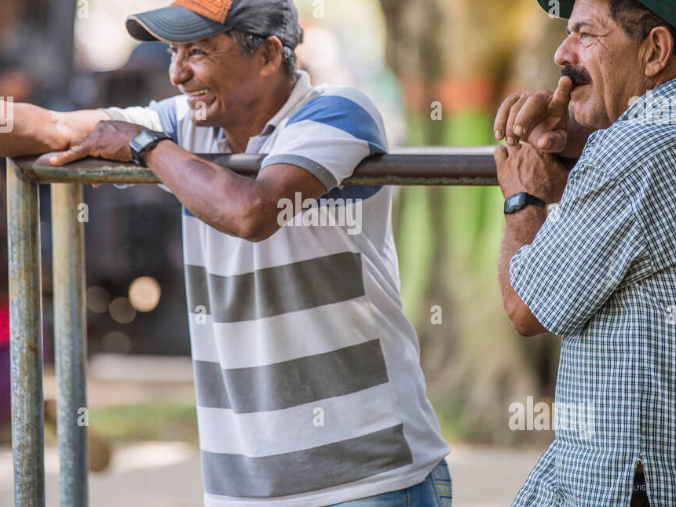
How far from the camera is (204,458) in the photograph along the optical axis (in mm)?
4510

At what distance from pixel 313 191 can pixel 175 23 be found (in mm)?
628

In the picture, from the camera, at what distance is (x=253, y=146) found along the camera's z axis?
455cm

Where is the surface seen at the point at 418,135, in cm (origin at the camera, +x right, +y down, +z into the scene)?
(44, -65, 1266)

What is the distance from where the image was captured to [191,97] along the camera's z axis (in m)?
4.63

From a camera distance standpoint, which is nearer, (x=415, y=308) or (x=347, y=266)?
(x=347, y=266)

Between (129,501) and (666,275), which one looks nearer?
(666,275)

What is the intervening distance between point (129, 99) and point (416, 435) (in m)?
10.2

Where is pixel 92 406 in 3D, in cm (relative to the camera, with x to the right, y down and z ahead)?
(-147, 91, 1380)

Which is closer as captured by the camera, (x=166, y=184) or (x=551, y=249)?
(x=551, y=249)

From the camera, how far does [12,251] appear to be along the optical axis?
14.1 feet

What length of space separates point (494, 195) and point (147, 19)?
811 cm

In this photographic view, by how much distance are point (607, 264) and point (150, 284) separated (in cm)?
1117

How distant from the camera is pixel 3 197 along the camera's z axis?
9419 millimetres

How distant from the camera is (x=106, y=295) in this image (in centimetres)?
1449

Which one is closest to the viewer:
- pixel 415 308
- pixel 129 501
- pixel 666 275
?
pixel 666 275

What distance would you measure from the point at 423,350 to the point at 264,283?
8408 millimetres

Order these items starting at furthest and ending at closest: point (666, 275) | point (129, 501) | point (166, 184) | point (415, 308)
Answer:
point (415, 308), point (129, 501), point (166, 184), point (666, 275)

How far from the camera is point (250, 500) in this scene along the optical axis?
4.35m

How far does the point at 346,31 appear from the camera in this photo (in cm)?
2694

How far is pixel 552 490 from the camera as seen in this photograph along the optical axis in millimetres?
3734

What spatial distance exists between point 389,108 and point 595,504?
16354 mm

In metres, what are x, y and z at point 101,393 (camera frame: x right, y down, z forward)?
(-1.48, 0.88, 14.54)
